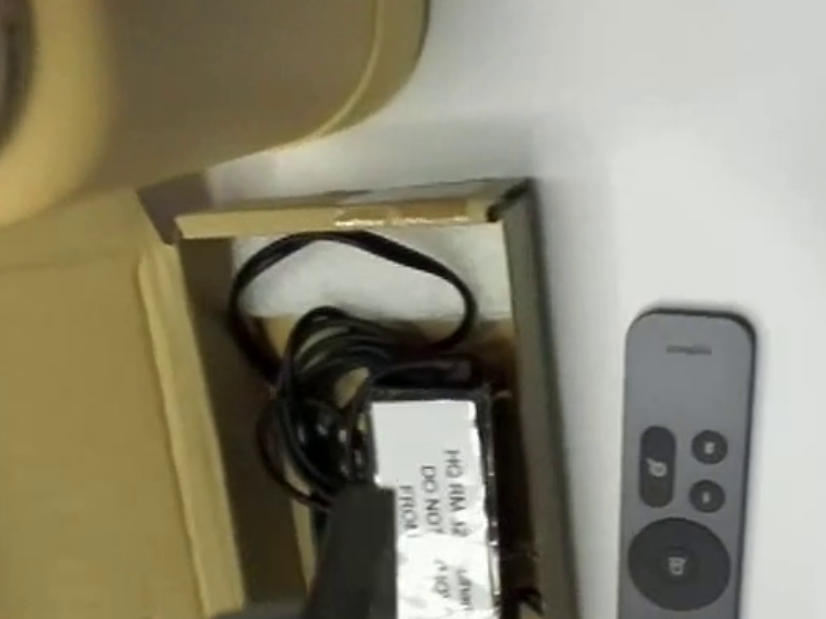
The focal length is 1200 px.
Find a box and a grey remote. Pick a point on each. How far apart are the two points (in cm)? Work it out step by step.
Box: at (8, 392), depth: about 43.8 cm
Grey remote: at (691, 347), depth: about 42.7 cm
Gap across the image: about 24.8 cm
Depth gap = 43.8 - 42.7 = 1.1 cm
Total distance = sqrt(gap across the image^2 + depth gap^2) = sqrt(24.8^2 + 1.1^2) = 24.8 cm
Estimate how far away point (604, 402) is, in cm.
45.2
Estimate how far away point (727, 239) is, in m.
0.42
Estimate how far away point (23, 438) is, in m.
0.44
